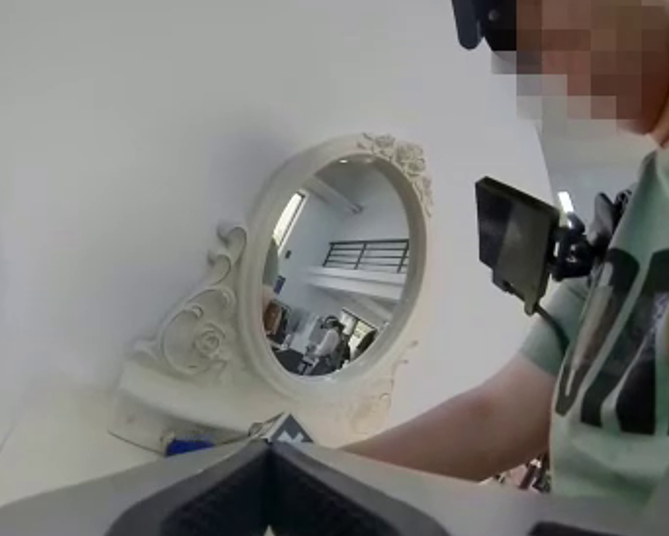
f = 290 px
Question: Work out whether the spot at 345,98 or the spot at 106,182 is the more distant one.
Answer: spot at 345,98

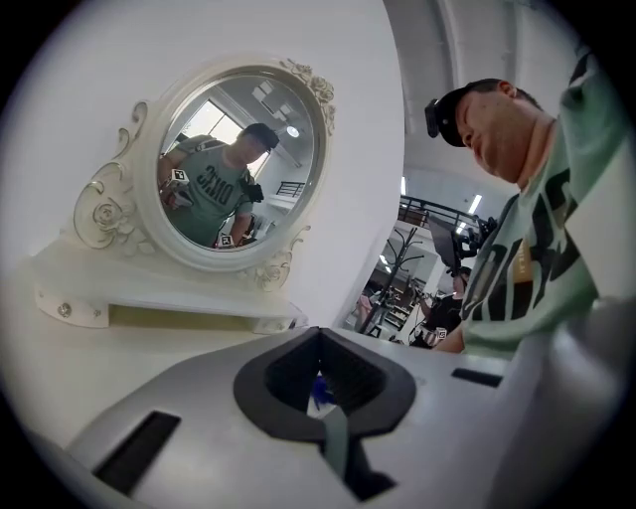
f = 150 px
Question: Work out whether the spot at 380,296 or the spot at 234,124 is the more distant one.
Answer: spot at 380,296

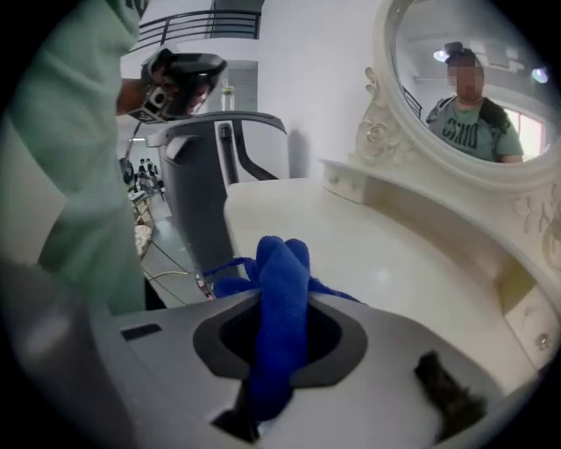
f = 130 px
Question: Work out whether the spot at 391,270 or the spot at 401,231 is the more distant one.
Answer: spot at 401,231

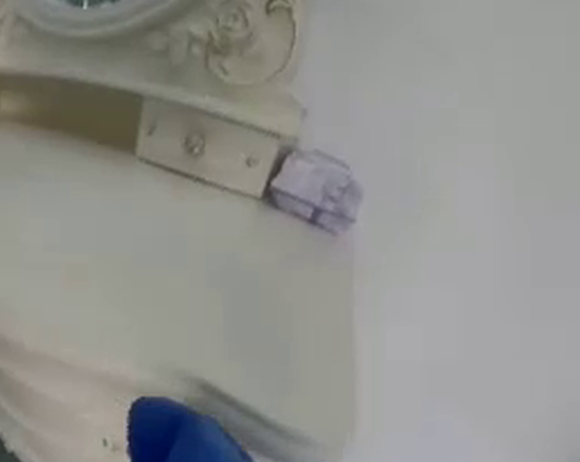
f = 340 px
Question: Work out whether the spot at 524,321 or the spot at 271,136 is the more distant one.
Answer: spot at 524,321

